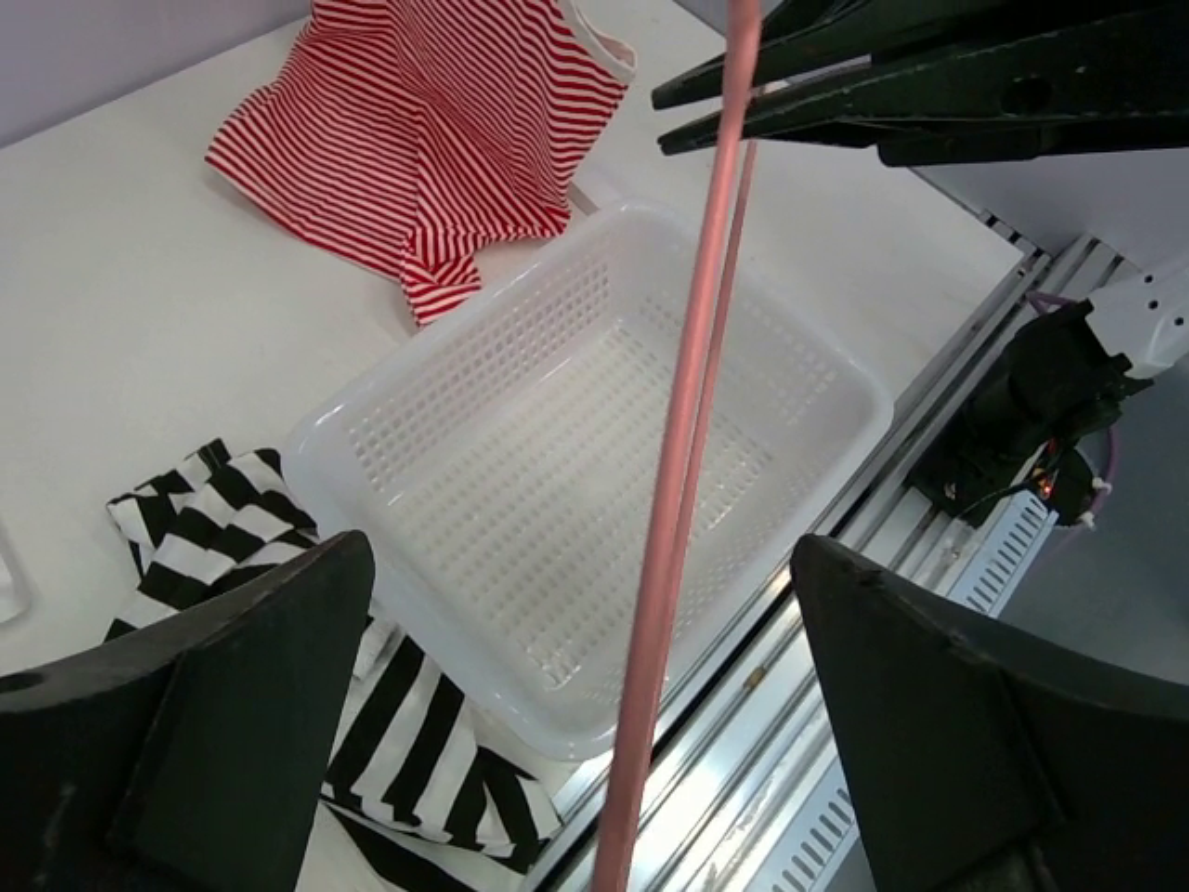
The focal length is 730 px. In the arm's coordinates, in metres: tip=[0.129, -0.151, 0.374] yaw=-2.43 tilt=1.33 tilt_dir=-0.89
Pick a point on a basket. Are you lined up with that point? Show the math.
Basket: at (493, 454)
Where the gripper would land, going straight down: (516, 707)
Offset right in the picture ≈ -0.024 m
Offset up in the picture ≈ 0.197 m
Picture right, in the arm's axes = (cos(yaw), sin(yaw)) = (cos(-2.43), sin(-2.43)) = (-0.757, -0.653)
Picture up, in the arm's axes = (-sin(yaw), cos(yaw)) = (0.653, -0.757)
Move = offset right · picture right + offset up · picture up = -0.024 · (-0.757, -0.653) + 0.197 · (0.653, -0.757) = (0.147, -0.133) m
Goal = tip + move = (0.129, -0.151) + (0.147, -0.133) = (0.276, -0.284) m
Length of the move = √(0.147² + (-0.133)²) = 0.198 m
Lined up (within 0.02 m)? 0.198 ≥ 0.02, so no
